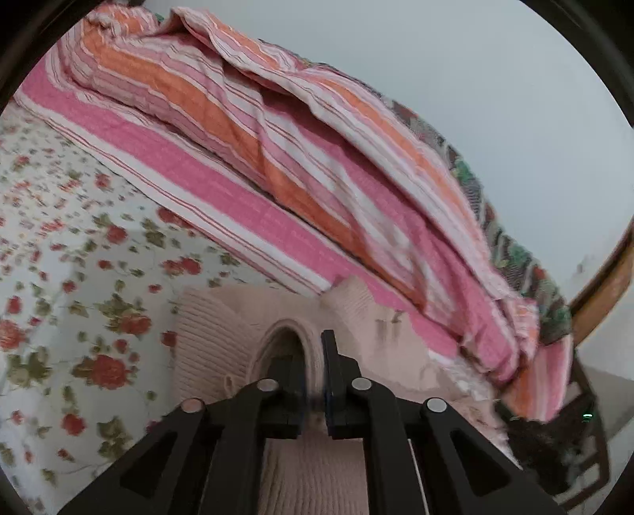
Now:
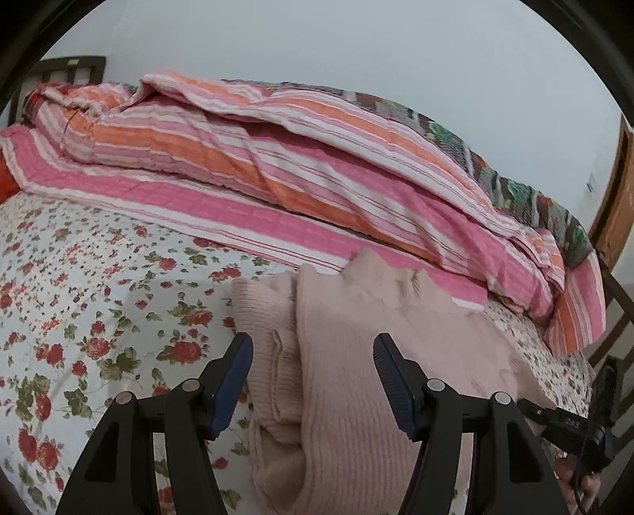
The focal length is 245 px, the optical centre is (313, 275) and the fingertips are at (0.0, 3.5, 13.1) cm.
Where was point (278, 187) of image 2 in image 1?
[276, 174]
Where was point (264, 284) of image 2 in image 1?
[225, 294]
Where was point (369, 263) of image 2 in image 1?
[352, 292]
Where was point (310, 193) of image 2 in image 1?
[310, 193]
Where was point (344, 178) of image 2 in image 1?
[356, 189]
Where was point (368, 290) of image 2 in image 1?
[344, 324]
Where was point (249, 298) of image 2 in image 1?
[202, 309]
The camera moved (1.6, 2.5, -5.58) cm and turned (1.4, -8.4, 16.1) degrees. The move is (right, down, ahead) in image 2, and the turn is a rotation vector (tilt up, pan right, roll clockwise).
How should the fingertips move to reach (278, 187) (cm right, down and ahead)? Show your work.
Match in image 1: (276, 174)
Lens distortion: small
Corrected for the turn = (276, 174) rotated by (-1.4, 8.4, -16.1) degrees = (287, 192)
Parallax in x = 287 − 278 = 9 px, too small to triangulate
Estimated depth ≈ 33.1 cm
Right of the camera ≈ -5.0 cm
Down from the camera ≈ -12.6 cm
Offset = (right, down, depth) − fingertips = (-5.0, -12.6, 33.1) − (0.0, 3.5, 13.1) = (-5.0, -16.1, 20.0) cm
Would the fingertips close on that exact spot? no
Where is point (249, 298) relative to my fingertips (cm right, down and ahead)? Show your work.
Match in image 1: (202, 309)
Lens distortion: too large to triangulate
Estimated depth ≈ 18.9 cm
Right of the camera ≈ -5.1 cm
Down from the camera ≈ 1.8 cm
Offset = (right, down, depth) − fingertips = (-5.1, 1.8, 18.9) − (0.0, 3.5, 13.1) = (-5.1, -1.7, 5.8) cm
Would the fingertips close on that exact spot? no
